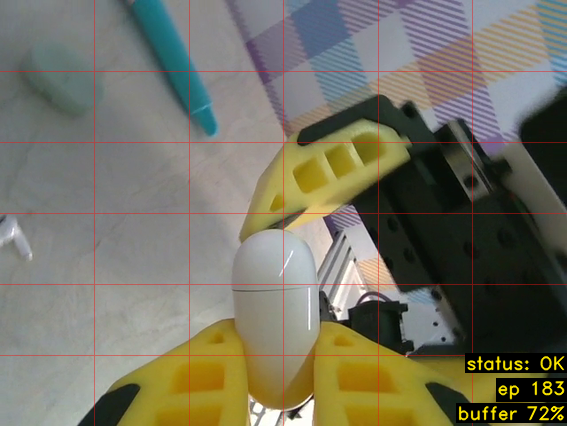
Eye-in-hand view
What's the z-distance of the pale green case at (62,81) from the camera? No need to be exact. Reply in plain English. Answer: 27cm.
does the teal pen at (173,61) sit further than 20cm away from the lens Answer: Yes
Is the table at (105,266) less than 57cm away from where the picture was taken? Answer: Yes
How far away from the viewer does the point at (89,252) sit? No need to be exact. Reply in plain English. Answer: I'd estimate 28cm.
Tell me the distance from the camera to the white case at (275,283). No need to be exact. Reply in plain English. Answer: Close to 8cm.
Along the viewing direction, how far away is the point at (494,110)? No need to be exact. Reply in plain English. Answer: Depth: 59cm.
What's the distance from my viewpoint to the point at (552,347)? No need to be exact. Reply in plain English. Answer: 11cm.
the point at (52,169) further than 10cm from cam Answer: Yes
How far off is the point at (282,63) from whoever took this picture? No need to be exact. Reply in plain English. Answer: It's 69cm away.
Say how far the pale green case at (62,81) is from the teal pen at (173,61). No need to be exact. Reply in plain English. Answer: My estimate is 15cm.
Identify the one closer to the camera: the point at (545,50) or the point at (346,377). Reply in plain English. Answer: the point at (346,377)
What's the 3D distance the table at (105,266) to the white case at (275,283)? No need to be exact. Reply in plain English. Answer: I get 26cm.
